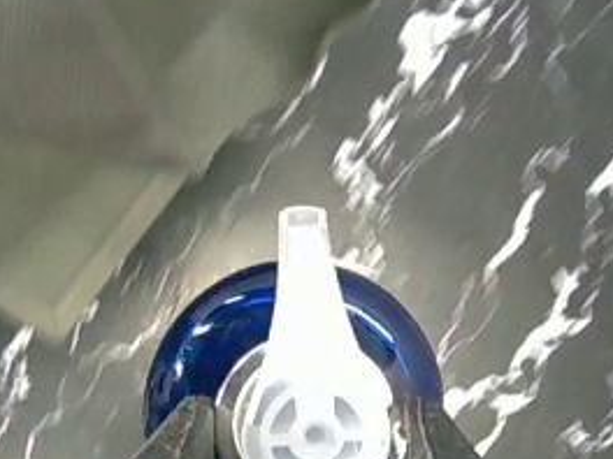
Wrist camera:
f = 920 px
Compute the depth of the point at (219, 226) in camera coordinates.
461mm.
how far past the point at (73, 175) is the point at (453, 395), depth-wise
72mm.
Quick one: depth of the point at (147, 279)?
451mm.
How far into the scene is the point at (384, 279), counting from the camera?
469mm.
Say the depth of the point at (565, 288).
482mm.
